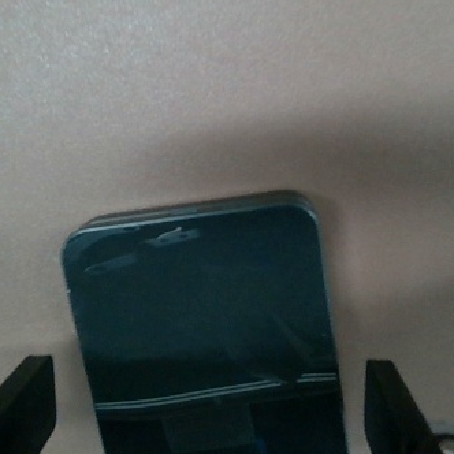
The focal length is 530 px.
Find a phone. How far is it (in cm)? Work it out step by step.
Location: (201, 315)
Edge pixels: (83, 362), (331, 327)
Apparent size = sqrt((331 - 83)^2 + (362 - 327)^2) = 250 px
Actual size: about 7.3 cm
Depth = focal length * actual size / apparent size = 530 * 7.3 / 250 = 15.5 cm
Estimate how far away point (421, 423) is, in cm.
11.5
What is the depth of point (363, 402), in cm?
16.5
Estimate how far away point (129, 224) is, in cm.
14.7
